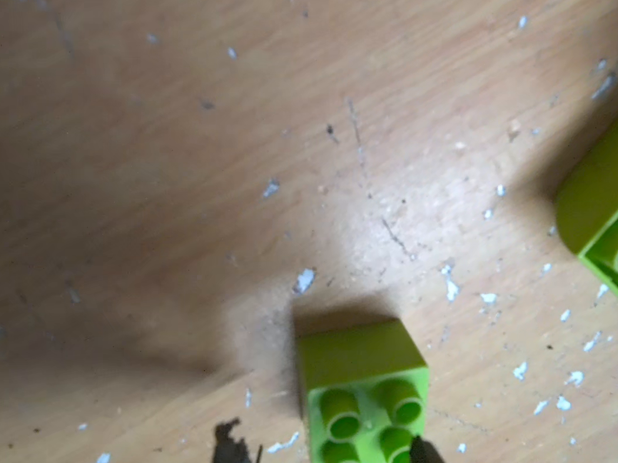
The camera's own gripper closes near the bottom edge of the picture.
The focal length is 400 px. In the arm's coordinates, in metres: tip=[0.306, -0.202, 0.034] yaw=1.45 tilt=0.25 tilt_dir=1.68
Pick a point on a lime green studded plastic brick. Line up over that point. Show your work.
Lime green studded plastic brick: pixel (363, 368)
Where the gripper would land: (318, 441)
Error right in the picture ≈ 0.012 m
Error up in the picture ≈ 0.018 m
Picture right, in the arm's axes = (cos(yaw), sin(yaw)) = (cos(1.45), sin(1.45)) = (0.121, 0.993)
Picture up, in the arm's axes = (-sin(yaw), cos(yaw)) = (-0.993, 0.121)
Move = error right * picture right + error up * picture up = 0.012 * (0.121, 0.993) + 0.018 * (-0.993, 0.121) = (-0.016, 0.014) m
Goal = tip + move = (0.306, -0.202) + (-0.016, 0.014) = (0.290, -0.188) m
Distance to move = sqrt((-0.016)^2 + 0.014^2) = 0.021 m
Already lined up (within 0.02 m)? 0.021 >= 0.02, so no
